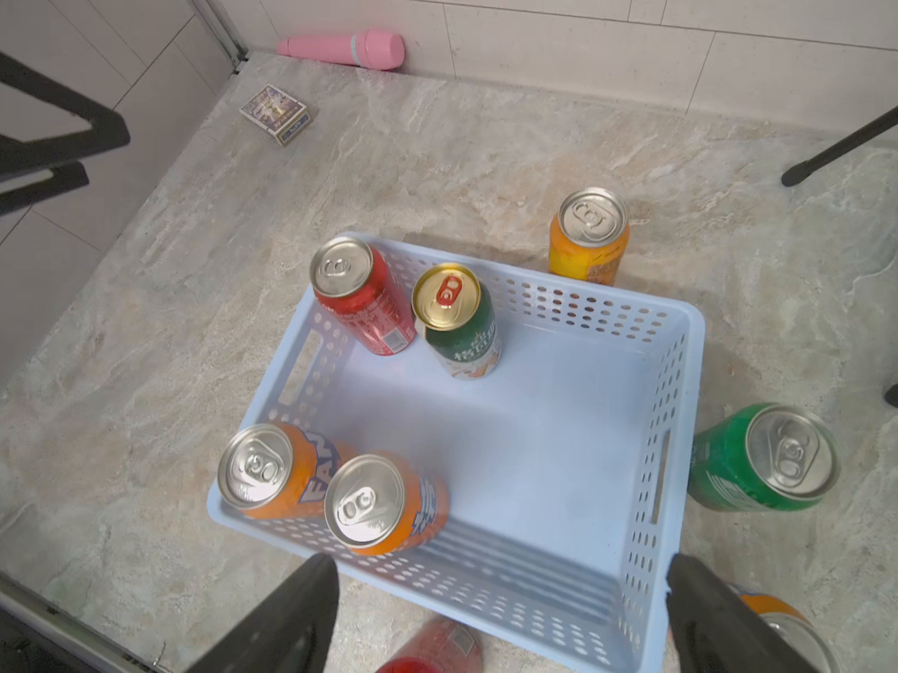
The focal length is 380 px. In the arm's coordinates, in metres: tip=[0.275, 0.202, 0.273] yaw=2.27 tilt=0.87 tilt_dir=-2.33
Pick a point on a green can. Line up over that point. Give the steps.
Green can: pixel (764, 460)
Where the gripper would land: (538, 541)
Offset right in the image ≈ 0.144 m
Offset up in the image ≈ 0.047 m
Image right, in the arm's axes = (cos(yaw), sin(yaw)) = (cos(2.27), sin(2.27)) = (-0.644, 0.765)
Image up, in the arm's axes = (-sin(yaw), cos(yaw)) = (-0.765, -0.644)
Move = offset right * image right + offset up * image up = 0.144 * (-0.644, 0.765) + 0.047 * (-0.765, -0.644) = (-0.129, 0.080) m
Target = tip + move = (0.275, 0.202) + (-0.129, 0.080) = (0.146, 0.282) m
Distance to move = sqrt((-0.129)^2 + 0.080^2) = 0.152 m
Lined up before moving (within 0.02 m)? 0.152 >= 0.02, so no
